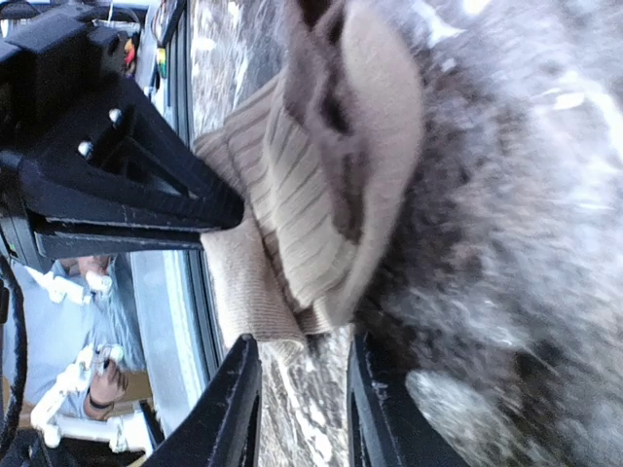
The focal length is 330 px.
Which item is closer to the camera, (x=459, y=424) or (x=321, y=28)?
(x=459, y=424)

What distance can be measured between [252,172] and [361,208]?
0.188ft

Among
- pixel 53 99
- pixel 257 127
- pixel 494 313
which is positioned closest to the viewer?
pixel 494 313

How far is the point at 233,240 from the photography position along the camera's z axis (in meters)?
0.127

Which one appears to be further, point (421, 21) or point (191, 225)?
point (191, 225)

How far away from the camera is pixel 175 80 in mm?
326

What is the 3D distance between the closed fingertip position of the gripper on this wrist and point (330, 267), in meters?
0.043

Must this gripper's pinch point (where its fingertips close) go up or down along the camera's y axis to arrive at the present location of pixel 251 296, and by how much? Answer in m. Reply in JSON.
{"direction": "up", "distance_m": 0.029}

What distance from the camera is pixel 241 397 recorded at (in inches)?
2.75

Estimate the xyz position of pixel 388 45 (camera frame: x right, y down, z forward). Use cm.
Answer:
(2.5, -5.4, 8.4)

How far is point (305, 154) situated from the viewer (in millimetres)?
109

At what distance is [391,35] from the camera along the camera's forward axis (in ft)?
0.275

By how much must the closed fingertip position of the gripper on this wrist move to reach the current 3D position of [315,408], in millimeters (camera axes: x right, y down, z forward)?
(5, 15, 22)

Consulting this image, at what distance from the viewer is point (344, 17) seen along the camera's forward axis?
0.097 metres

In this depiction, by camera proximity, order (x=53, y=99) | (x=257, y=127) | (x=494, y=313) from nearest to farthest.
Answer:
1. (x=494, y=313)
2. (x=53, y=99)
3. (x=257, y=127)

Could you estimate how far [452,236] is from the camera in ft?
0.236

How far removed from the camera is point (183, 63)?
30.3cm

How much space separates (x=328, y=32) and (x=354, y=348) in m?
0.103

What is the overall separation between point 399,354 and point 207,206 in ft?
0.267

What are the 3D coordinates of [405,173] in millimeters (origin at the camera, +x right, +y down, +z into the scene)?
(27, -15, 83)

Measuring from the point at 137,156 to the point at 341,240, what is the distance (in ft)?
0.303

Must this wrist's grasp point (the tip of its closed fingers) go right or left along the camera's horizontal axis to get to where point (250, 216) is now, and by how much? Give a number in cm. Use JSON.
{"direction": "left", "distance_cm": 2.1}

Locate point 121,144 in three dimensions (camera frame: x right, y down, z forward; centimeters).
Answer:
(-7.4, -3.6, 11.9)

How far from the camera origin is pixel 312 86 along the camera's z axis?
0.107m

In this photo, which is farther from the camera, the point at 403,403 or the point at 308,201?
the point at 308,201

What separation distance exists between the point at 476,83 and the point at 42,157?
0.413 ft

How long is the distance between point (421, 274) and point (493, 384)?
0.107 feet
